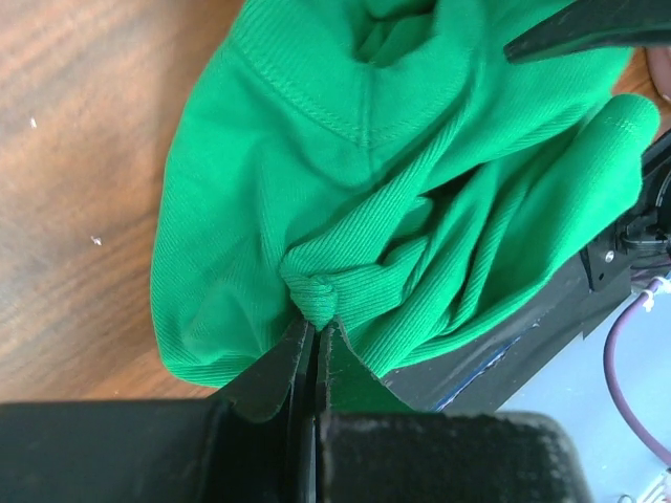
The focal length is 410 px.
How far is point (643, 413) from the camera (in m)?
0.463
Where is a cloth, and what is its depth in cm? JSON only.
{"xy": [369, 172], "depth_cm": 15.1}
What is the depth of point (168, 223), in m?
0.153
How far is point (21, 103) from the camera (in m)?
0.138
